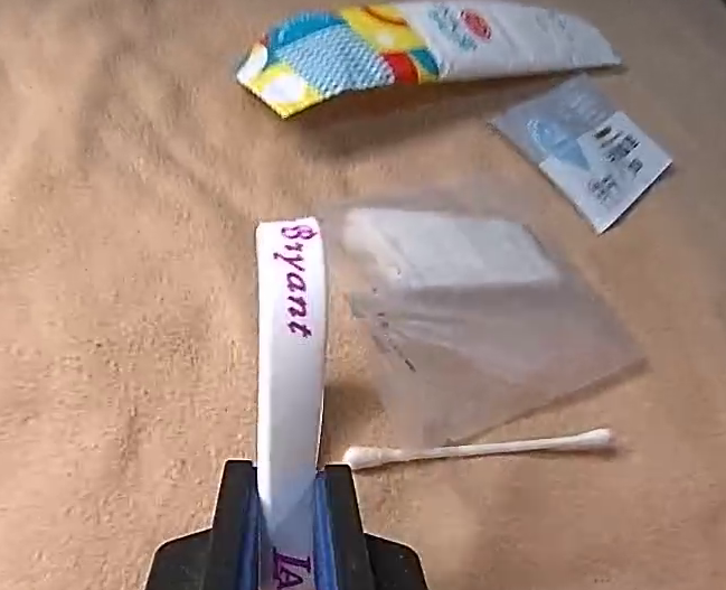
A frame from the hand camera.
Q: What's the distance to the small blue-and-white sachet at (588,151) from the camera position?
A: 26.6 cm.
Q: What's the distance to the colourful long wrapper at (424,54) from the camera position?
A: 23.0 cm.
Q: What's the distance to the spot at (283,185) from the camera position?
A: 20.2 cm.
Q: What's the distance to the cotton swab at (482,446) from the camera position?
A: 17.2 cm.
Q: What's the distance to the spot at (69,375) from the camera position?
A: 14.8 cm.
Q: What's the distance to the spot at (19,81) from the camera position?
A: 19.0 cm.
